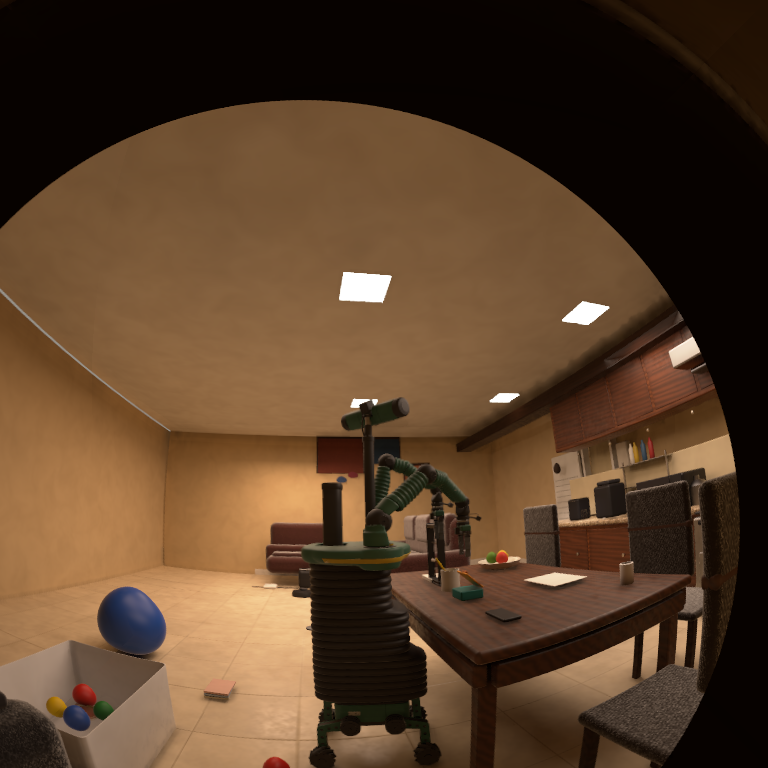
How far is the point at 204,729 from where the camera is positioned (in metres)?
1.154

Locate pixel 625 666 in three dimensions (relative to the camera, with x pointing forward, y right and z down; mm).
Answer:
(1535, 1551, 1815)

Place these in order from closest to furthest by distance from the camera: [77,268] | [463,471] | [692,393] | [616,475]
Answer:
[77,268] → [692,393] → [616,475] → [463,471]

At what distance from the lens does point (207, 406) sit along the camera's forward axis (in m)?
5.627

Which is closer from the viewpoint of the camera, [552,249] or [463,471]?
[552,249]

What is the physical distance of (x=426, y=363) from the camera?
4357 millimetres

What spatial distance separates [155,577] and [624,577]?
6.587 m

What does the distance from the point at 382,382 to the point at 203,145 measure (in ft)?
12.209

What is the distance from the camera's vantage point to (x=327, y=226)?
2213 millimetres

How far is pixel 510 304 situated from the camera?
315.8 cm

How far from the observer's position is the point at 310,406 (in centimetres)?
577.6

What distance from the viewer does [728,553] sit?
0.479 meters

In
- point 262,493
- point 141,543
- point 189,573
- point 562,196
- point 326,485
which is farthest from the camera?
point 262,493

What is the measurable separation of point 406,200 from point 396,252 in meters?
0.495

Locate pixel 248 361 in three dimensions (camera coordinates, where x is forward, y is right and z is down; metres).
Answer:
(4.087, -1.561, -0.259)

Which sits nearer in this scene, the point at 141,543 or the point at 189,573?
the point at 141,543

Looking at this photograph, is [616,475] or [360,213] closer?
[360,213]

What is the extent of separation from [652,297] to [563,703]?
3492mm

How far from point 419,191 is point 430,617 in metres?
2.189

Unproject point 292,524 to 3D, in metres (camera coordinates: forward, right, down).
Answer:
(6.504, -1.718, 2.638)

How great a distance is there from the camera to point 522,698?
151.6cm

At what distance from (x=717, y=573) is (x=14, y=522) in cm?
496.6

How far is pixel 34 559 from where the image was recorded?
247.8 cm
